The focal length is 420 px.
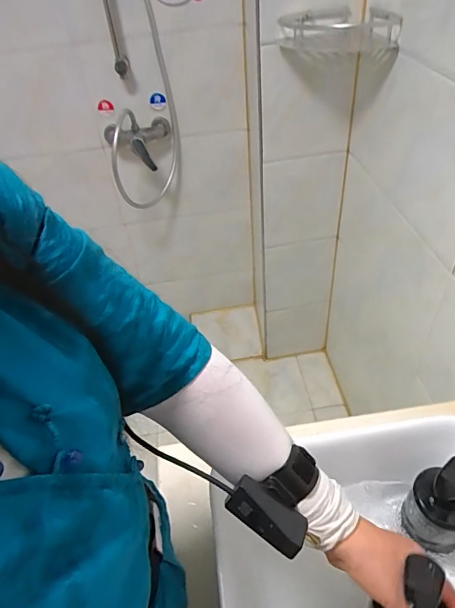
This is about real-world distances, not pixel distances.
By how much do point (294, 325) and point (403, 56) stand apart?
0.987 meters

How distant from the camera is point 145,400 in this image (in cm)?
37.0

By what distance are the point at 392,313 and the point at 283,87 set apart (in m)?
0.644

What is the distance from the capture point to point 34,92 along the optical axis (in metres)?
1.264

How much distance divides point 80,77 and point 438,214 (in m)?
1.047

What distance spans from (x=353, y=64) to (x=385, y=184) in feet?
0.944

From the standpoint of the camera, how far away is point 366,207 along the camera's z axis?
111.1 cm

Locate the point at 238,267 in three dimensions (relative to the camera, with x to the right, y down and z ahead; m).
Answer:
(0.044, -0.147, 1.679)

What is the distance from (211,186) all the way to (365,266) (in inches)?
24.03

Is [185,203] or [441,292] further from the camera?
[185,203]

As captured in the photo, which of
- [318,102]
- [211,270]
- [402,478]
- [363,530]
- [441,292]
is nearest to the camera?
[363,530]

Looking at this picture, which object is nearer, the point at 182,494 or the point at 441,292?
the point at 182,494

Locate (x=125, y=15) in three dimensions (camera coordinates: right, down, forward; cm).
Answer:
(-28.7, -81.3, 117.8)

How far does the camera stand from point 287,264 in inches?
56.92

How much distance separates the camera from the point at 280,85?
105.9 cm

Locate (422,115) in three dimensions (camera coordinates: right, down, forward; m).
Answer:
(0.384, -0.371, 0.826)

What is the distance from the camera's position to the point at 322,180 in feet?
3.839

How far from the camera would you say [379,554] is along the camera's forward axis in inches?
15.33

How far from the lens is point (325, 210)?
1.234 m

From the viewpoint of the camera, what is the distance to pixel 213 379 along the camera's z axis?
14.68 inches

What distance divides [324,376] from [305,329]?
21.8cm

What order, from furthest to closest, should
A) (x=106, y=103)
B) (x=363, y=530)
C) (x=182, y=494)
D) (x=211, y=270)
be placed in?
(x=211, y=270) > (x=106, y=103) > (x=182, y=494) > (x=363, y=530)

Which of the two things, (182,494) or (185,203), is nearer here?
(182,494)
